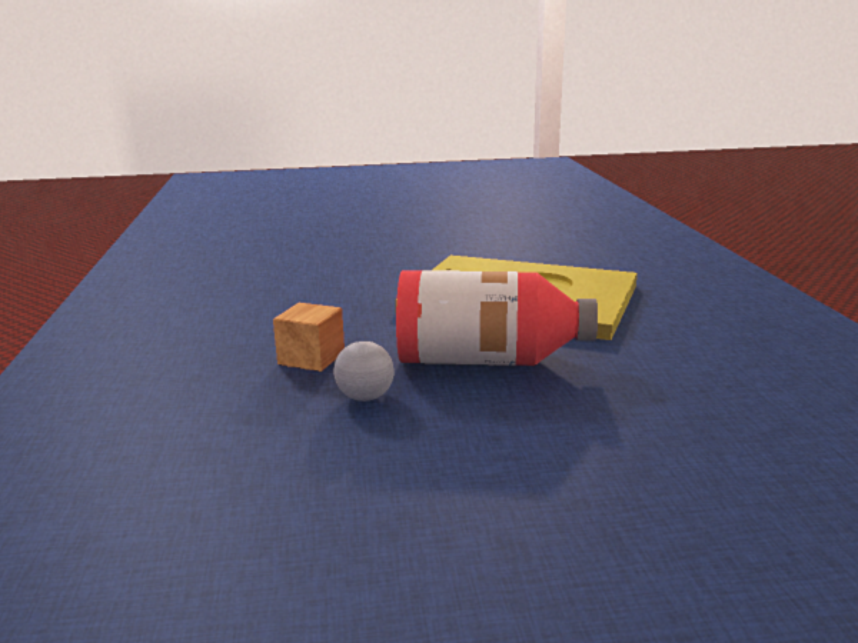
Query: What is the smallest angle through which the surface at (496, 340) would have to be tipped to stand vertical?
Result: 7°
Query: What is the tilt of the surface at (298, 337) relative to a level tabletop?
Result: 90°
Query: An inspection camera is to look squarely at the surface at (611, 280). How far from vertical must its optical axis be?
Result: 0°
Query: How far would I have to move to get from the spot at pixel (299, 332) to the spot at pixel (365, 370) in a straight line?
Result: 3.3 inches
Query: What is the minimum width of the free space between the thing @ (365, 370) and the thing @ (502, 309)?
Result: 0.7 inches
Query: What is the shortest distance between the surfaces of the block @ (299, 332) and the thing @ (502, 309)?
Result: 1.8 inches
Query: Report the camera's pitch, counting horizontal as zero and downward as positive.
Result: 21°
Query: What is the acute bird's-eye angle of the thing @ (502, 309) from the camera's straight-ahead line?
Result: 85°
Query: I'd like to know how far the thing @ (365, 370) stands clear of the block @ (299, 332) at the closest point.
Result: 1.4 inches
